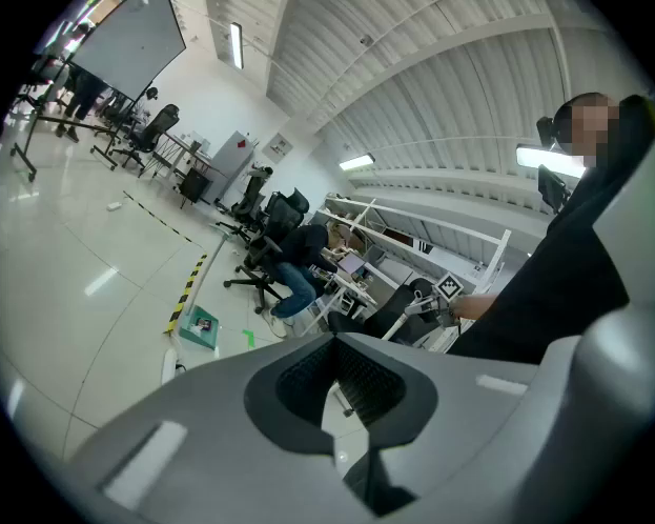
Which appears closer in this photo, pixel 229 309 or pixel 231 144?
pixel 229 309

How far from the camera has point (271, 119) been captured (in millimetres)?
2883

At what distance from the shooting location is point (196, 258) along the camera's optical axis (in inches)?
53.47

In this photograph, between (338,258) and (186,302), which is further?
(338,258)

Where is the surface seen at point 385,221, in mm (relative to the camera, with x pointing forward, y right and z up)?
(2842, 1096, 768)

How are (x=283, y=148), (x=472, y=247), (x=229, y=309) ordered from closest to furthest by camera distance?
(x=229, y=309)
(x=472, y=247)
(x=283, y=148)

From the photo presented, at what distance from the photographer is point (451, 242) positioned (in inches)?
65.92

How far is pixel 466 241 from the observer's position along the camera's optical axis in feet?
4.598

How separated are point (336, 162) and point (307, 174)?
0.968 metres

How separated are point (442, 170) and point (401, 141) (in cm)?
82.9

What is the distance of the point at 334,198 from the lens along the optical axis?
150.51 inches

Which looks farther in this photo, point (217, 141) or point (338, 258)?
point (217, 141)

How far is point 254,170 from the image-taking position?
2059mm

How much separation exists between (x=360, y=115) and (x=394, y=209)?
1831 millimetres

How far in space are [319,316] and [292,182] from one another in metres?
3.461

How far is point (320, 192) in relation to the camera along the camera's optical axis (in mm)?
4123

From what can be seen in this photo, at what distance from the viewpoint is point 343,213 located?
396.7 centimetres

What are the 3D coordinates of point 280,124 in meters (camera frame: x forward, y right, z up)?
(3.014, -1.164, 3.306)

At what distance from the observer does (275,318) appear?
1396 millimetres

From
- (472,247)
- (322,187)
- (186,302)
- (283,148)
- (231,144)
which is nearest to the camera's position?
(186,302)

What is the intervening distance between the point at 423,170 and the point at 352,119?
1612 millimetres

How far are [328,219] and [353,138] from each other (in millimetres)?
1821

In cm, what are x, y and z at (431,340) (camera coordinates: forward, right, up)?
(157.9, 123.4, -94.6)
